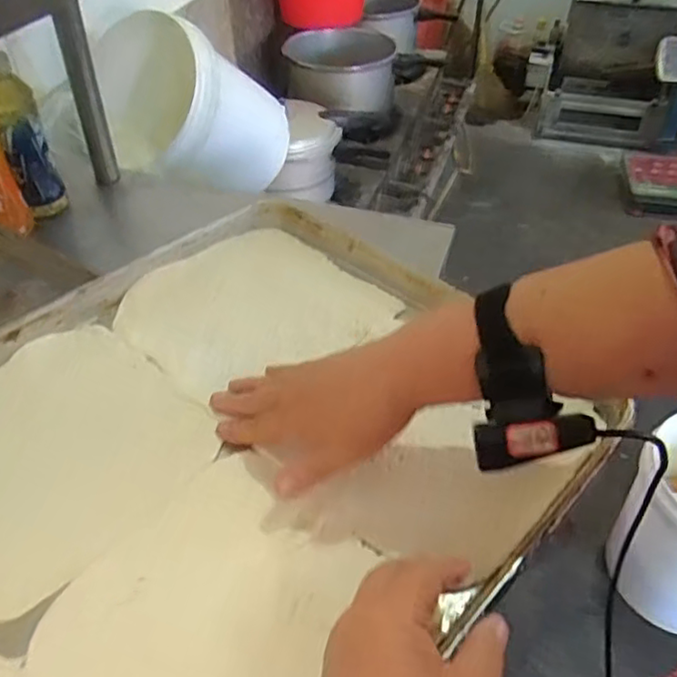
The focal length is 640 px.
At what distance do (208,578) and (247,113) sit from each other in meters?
1.077

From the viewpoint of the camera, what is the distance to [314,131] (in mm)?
1598

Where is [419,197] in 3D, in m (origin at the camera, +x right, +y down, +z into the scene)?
(0.237, -0.414, 1.895)

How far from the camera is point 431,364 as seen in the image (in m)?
0.372

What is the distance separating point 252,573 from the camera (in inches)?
15.36

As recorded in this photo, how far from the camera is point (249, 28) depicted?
1864 millimetres

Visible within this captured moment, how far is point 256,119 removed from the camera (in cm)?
132.8

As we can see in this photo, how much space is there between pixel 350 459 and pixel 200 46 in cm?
100.5

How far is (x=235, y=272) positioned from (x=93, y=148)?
0.511 m

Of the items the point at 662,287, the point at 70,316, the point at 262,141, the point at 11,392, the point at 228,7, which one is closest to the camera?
the point at 662,287

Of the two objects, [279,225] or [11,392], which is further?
[279,225]

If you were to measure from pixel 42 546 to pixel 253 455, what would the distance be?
0.467 ft

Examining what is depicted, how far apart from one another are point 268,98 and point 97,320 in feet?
3.317

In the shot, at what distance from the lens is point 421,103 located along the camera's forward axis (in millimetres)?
2214

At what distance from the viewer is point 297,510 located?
418mm

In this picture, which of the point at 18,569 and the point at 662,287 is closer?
the point at 662,287

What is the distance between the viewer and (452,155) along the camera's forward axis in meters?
2.281

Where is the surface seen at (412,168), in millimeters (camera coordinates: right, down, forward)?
(231, -530, 2008)

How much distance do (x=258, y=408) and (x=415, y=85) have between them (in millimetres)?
1968

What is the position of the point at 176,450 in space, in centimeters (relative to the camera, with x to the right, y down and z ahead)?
(-11.5, 7.9, 45.4)

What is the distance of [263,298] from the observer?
57.3 centimetres

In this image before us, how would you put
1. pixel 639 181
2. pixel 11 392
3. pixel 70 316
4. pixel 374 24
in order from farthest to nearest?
1. pixel 639 181
2. pixel 374 24
3. pixel 70 316
4. pixel 11 392

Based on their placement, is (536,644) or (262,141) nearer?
(536,644)
